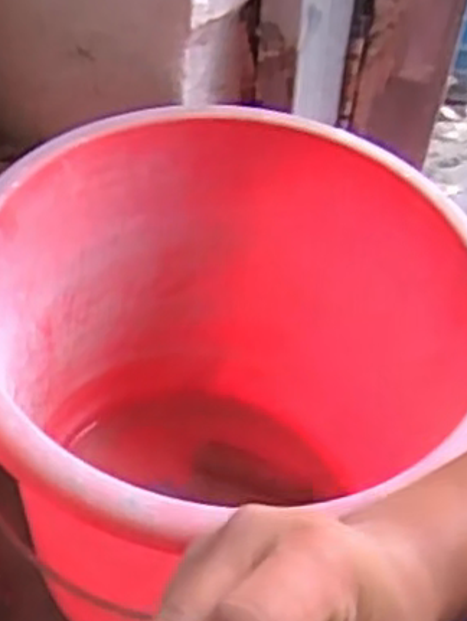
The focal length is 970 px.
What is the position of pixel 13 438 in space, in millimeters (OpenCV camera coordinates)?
(-124, 72, 542)

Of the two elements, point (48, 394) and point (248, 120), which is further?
point (48, 394)

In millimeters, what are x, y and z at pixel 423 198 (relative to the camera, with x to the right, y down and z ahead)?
(135, -80, 699)

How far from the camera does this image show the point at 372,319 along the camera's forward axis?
2.680 feet

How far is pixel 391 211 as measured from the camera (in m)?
0.743

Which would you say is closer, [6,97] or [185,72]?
[185,72]

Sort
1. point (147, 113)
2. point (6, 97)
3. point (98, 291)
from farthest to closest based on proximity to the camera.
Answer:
1. point (6, 97)
2. point (98, 291)
3. point (147, 113)

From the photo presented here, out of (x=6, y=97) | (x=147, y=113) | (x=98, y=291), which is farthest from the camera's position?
(x=6, y=97)

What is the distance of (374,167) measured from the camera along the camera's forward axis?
74.2 cm

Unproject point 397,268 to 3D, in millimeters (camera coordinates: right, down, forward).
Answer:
(128, -32, 762)

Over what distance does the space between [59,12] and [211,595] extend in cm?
63.8

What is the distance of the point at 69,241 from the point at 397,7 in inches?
13.41

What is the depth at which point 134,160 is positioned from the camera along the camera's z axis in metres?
0.761

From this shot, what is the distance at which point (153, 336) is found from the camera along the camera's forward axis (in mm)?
907

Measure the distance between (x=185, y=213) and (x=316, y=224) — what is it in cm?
11.2

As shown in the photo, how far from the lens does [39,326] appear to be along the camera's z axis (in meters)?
0.790

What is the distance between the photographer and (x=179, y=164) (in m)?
0.779

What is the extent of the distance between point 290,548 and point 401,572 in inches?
2.02

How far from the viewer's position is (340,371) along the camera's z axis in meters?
0.873

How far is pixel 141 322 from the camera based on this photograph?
89.1 centimetres

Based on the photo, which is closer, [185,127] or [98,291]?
[185,127]

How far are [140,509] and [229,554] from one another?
0.813ft

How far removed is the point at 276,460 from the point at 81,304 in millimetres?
244
